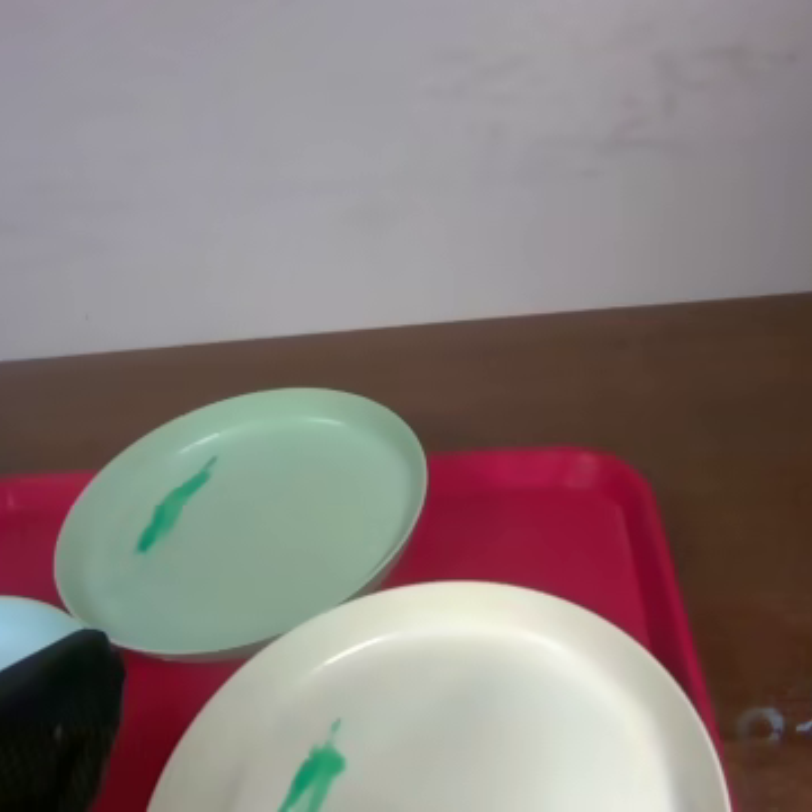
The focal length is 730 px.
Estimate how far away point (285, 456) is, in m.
0.429
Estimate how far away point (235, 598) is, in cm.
34.9
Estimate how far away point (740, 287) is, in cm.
59.7
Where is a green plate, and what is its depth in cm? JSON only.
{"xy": [249, 519], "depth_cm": 39.4}
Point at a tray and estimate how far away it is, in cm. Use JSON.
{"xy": [526, 517], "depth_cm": 38.5}
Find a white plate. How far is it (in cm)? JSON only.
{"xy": [495, 675], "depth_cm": 29.2}
